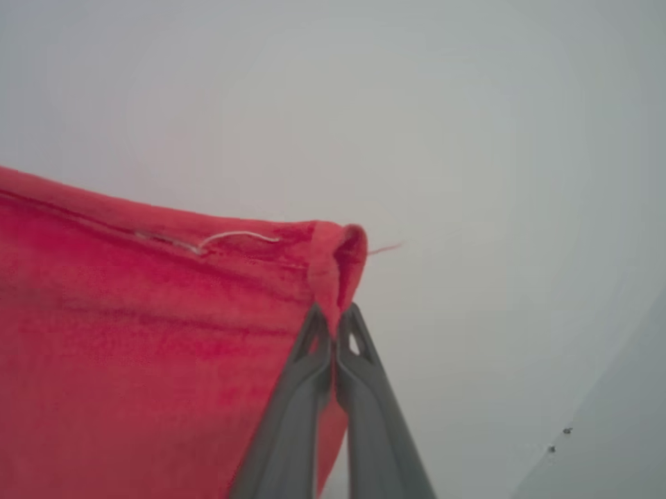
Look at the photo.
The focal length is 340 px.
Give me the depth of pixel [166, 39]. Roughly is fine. 32 cm or so.
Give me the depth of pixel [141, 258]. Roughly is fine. 16 cm or so.
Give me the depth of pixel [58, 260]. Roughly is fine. 16 cm or so.
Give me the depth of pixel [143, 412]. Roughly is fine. 16 cm or so.
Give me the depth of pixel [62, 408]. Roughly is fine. 16 cm or so.
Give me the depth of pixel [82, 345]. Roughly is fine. 16 cm or so.
